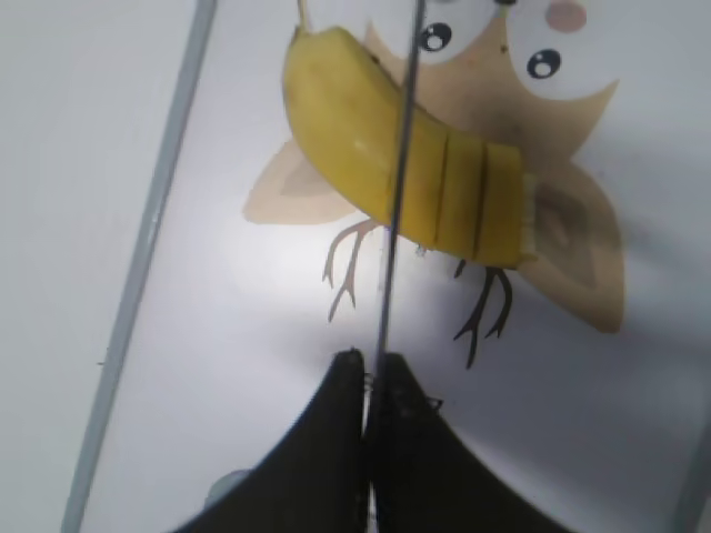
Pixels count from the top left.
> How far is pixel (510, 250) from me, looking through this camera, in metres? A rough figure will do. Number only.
0.17
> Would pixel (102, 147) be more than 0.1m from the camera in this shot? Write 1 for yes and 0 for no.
1
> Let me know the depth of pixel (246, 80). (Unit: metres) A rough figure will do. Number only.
0.19
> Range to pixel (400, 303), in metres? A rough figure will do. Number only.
0.19
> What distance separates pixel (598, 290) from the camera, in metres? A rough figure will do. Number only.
0.18
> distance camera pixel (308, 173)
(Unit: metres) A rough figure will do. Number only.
0.19
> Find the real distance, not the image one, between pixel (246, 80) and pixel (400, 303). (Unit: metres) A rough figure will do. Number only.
0.10
